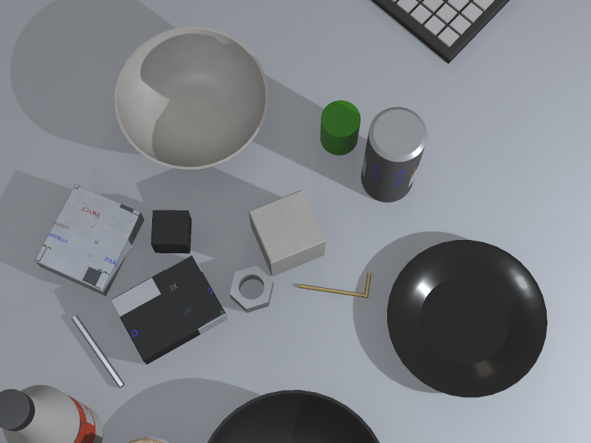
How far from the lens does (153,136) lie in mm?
1101

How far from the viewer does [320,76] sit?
1.132m

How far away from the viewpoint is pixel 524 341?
1.041 meters

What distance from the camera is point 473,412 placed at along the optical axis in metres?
1.035

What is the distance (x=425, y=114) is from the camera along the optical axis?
1.119 metres

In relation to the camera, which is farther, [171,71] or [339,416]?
[171,71]

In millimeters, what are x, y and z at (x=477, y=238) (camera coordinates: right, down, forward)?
(183, 17, 1083)

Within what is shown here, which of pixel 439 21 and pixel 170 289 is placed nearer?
pixel 170 289

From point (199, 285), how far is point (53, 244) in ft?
0.490

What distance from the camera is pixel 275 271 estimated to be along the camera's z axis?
1.056 m

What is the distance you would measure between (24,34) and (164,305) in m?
0.341

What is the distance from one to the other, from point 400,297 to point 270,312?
12.8 centimetres

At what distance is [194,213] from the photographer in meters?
1.091

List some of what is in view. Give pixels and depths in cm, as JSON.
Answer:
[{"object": "block", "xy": [287, 232], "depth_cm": 102.6}, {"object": "box", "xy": [90, 240], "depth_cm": 105.4}]

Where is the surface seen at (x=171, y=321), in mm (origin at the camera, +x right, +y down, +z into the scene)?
(-119, 96, 1033)

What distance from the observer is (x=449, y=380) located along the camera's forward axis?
1029 mm

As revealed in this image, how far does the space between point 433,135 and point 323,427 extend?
0.321 m
